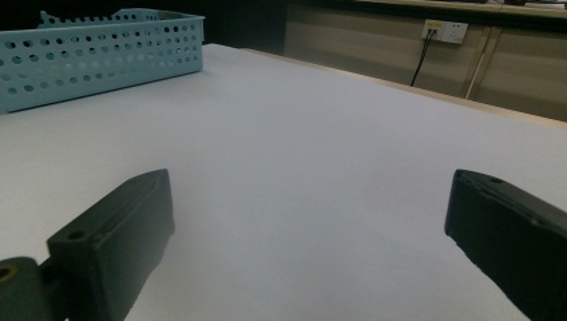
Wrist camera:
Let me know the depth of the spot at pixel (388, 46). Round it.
Maybe 55 inches.
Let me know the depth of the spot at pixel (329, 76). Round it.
Maybe 19 inches.
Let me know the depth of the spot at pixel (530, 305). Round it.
Maybe 3 inches.
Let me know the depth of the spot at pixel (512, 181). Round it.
Maybe 10 inches.
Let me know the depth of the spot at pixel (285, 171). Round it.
Maybe 10 inches.
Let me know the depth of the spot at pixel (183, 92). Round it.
Maybe 16 inches.
